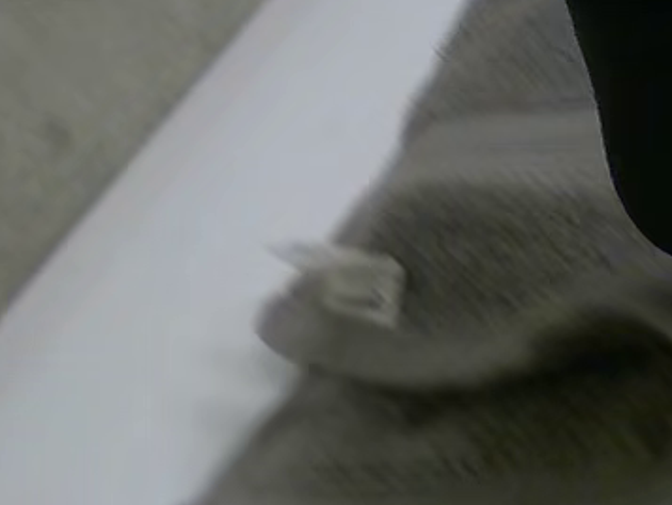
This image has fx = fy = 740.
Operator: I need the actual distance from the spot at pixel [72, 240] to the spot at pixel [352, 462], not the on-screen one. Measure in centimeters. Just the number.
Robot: 48.5
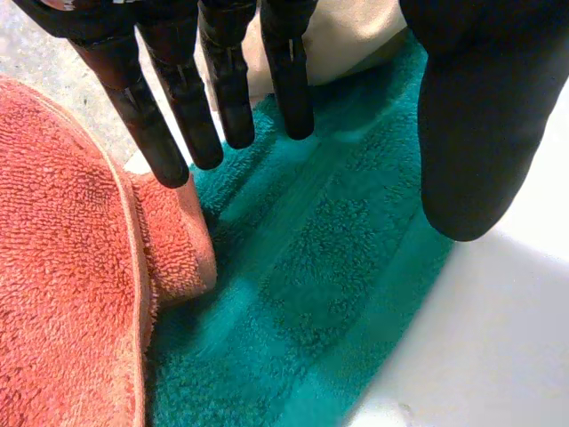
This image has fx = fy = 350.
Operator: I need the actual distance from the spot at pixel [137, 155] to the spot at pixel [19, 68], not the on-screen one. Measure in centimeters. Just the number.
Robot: 18.2
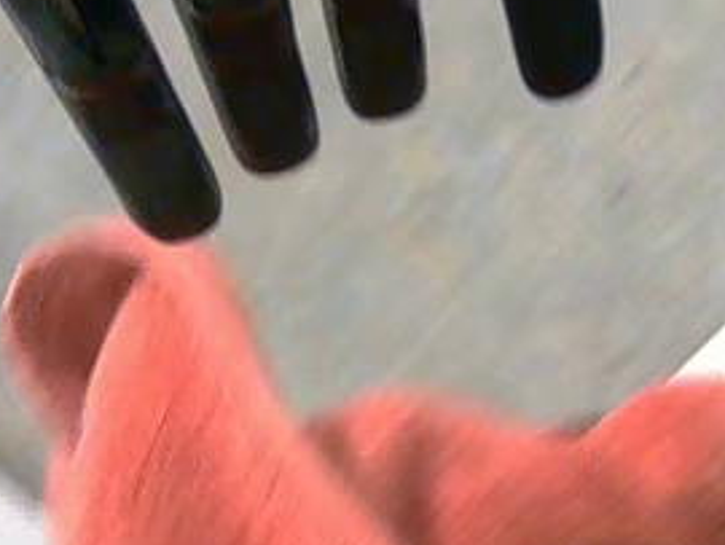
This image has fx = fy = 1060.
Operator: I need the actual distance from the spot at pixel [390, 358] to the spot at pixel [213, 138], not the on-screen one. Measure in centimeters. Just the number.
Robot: 15.2
